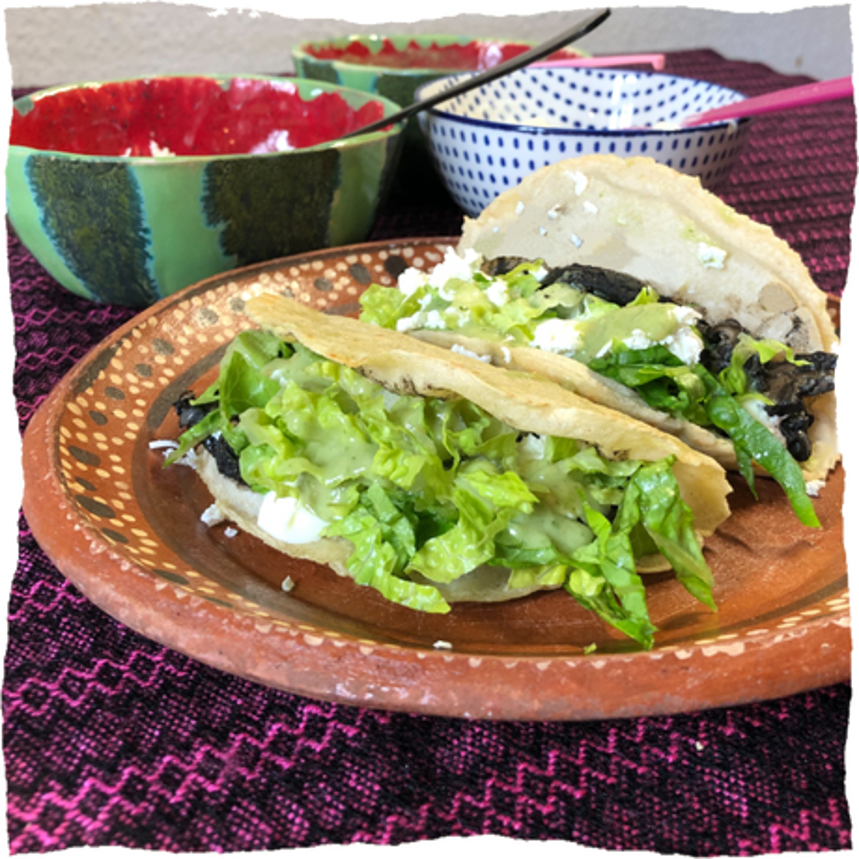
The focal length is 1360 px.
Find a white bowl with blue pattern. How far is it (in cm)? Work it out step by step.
Location: (572, 127)
Edges: (426, 135), (747, 120)
Apparent size = √((747 - 426)² + (135 - 120)²) = 321 px
Actual size ≈ 13.9 cm
Depth = focal length × actual size / apparent size = 1360 × 13.9 / 321 = 58.9 cm
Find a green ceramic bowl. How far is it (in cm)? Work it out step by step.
Location: (191, 176)
Edges: (8, 198), (396, 154)
Apparent size = √((396 - 8)² + (198 - 154)²) = 390 px
Actual size ≈ 15.0 cm
Depth = focal length × actual size / apparent size = 1360 × 15.0 / 390 = 52.3 cm
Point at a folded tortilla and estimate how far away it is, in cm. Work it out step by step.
Location: (482, 393)
Edges: (198, 449), (725, 478)
Apparent size = √((725 - 198)² + (478 - 449)²) = 528 px
Actual size ≈ 14.5 cm
Depth = focal length × actual size / apparent size = 1360 × 14.5 / 528 = 37.3 cm
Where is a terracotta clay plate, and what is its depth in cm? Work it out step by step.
Location: (348, 620)
Edges: (28, 452), (846, 676)
Apparent size = √((846 - 28)² + (676 - 452)²) = 848 px
Actual size ≈ 22.4 cm
Depth = focal length × actual size / apparent size = 1360 × 22.4 / 848 = 35.9 cm
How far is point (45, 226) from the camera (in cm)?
50.9
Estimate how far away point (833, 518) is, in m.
0.40
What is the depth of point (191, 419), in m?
0.43
